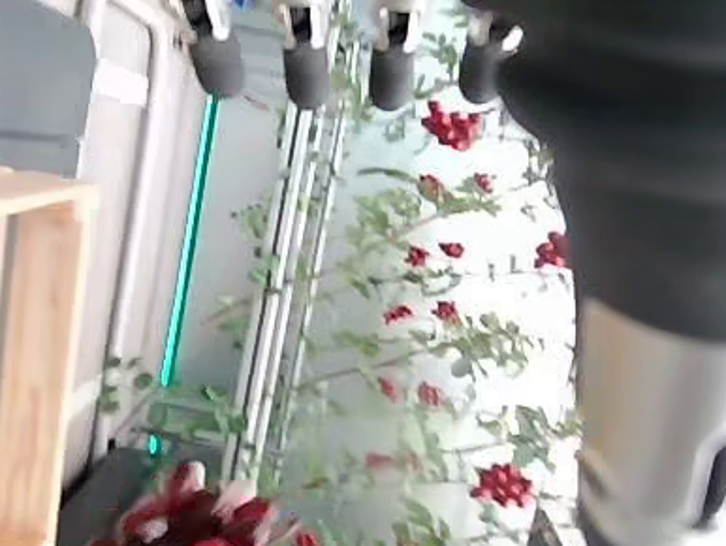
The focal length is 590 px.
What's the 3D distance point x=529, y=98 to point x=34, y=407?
54.7 cm.

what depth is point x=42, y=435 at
50.9 cm.

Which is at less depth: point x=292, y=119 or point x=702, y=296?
Point x=702, y=296.

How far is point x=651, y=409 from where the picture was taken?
7.1 cm.

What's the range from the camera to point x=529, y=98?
6.5 cm.

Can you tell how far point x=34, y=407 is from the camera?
50.5 cm.

